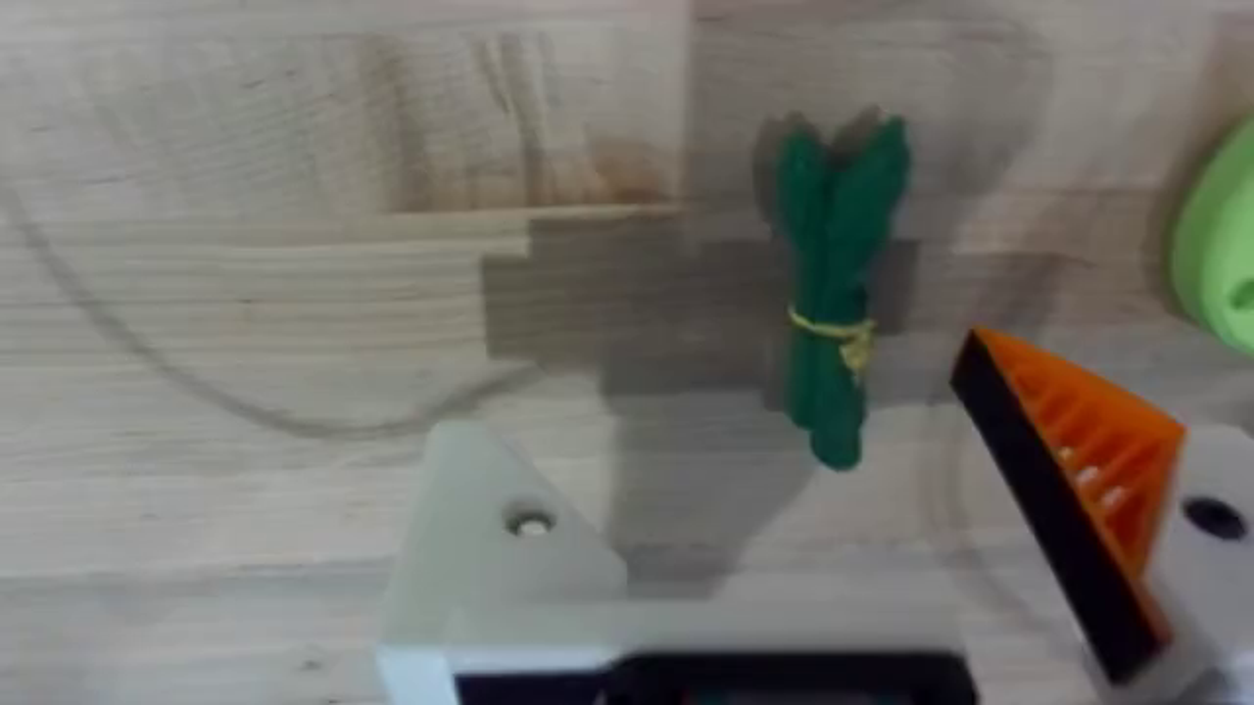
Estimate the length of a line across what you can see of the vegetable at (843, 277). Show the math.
True size ≈ 9.8 cm
Edge pixels: (843, 157), (843, 469)
Apparent size = 469 − 157 = 312 px
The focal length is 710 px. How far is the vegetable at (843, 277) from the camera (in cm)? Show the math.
Distance = focal length × true size ÷ apparent size = 710 × 9.8 ÷ 312 = 22.3 cm
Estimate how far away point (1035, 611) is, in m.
0.296
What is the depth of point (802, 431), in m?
0.252
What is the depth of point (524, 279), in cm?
22.2
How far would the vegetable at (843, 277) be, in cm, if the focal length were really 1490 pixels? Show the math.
Distance = focal length × true size ÷ apparent size = 1490 × 9.8 ÷ 312 = 46.8 cm
